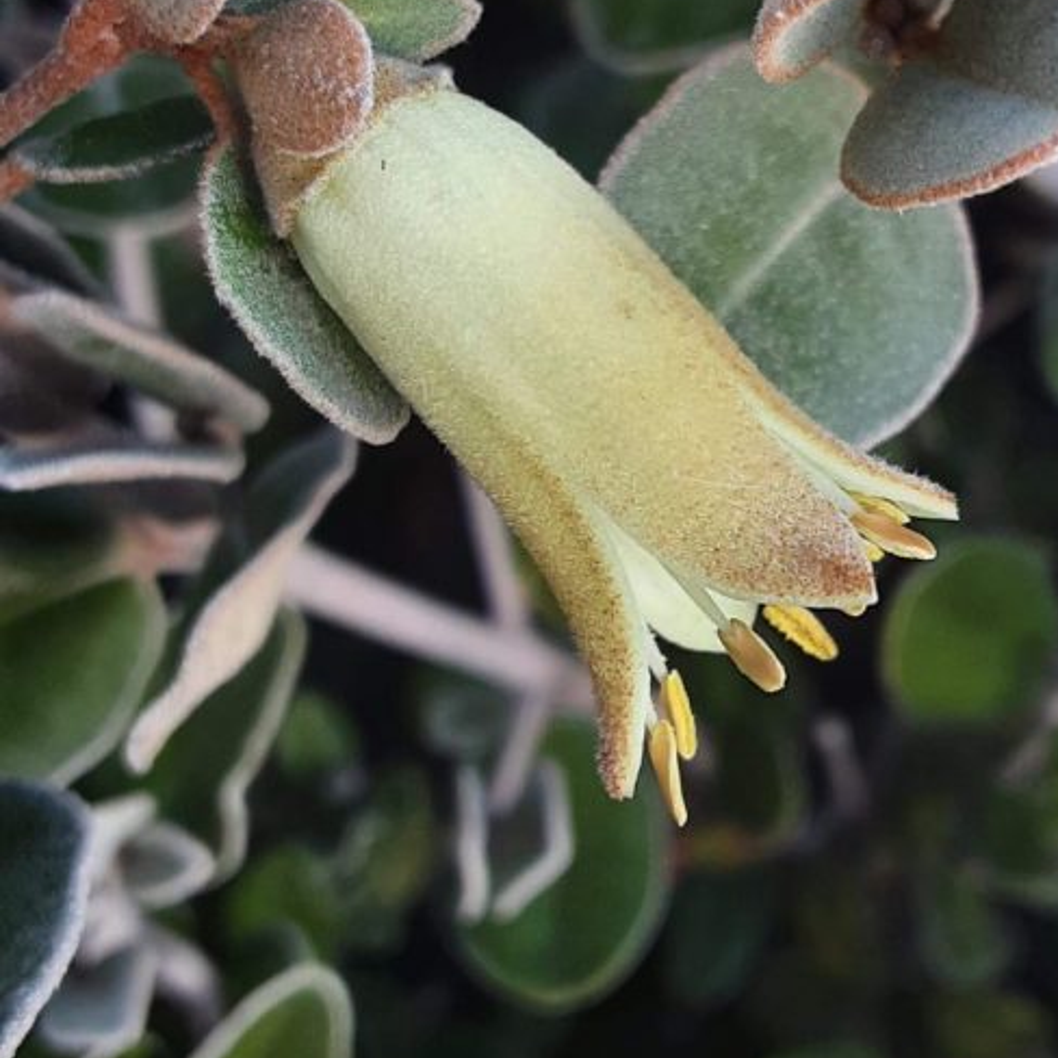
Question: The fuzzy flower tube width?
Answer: 0.9cm.

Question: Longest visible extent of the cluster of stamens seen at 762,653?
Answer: 1.2cm.

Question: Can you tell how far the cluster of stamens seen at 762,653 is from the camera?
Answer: 9.8cm.

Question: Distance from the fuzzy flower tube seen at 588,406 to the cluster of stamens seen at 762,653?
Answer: 1.2cm.

